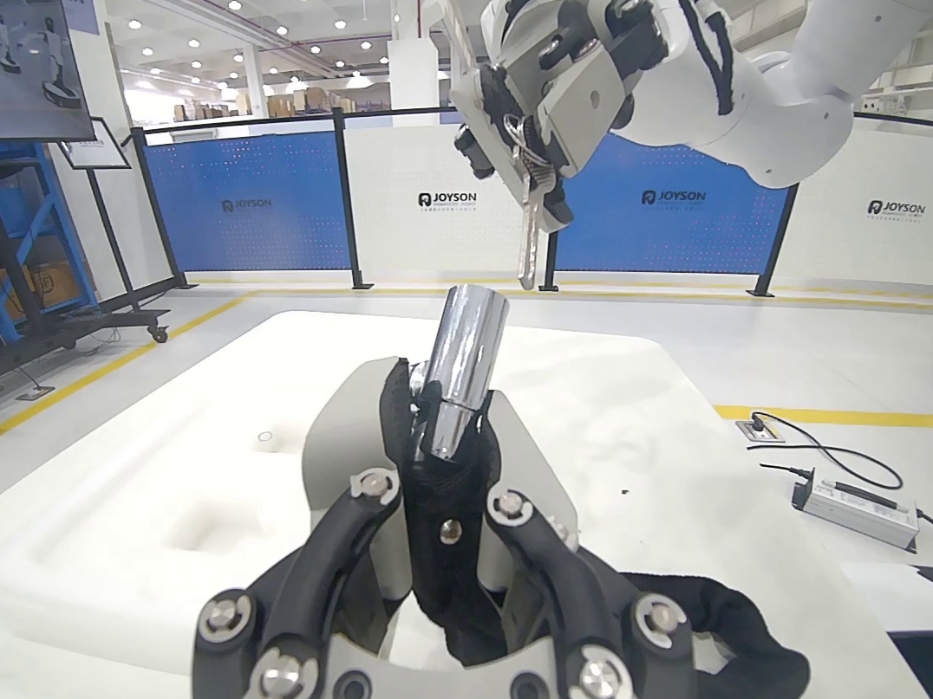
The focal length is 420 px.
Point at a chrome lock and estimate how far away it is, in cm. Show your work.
Pixel: (463, 360)
Edges: (434, 453), (484, 287)
Size in the image = sqrt((484 - 434)^2 + (453 - 287)^2) = 173 px
Actual size ≈ 5.0 cm
Depth = focal length * actual size / size in the image = 420 * 5.0 / 173 = 12.1 cm
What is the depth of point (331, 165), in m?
2.85
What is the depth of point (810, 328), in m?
2.26
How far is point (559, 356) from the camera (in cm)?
55.0
